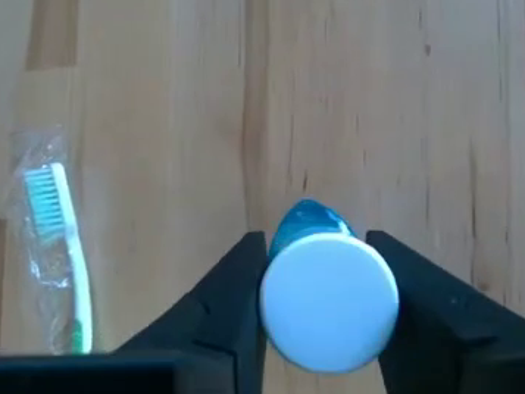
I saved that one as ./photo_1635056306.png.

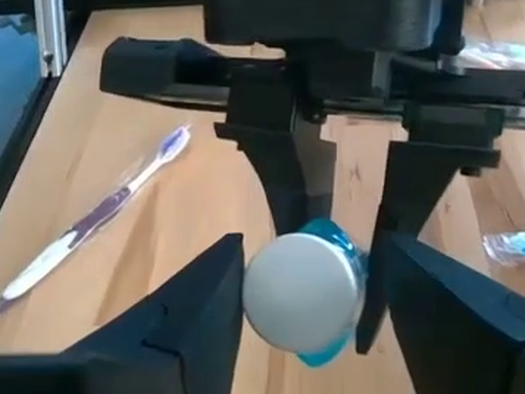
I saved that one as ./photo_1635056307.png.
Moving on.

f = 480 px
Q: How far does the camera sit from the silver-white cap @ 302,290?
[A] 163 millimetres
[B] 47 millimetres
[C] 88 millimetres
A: [C]
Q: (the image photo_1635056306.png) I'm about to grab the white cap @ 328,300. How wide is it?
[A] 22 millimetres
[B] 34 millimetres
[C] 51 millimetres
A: [A]
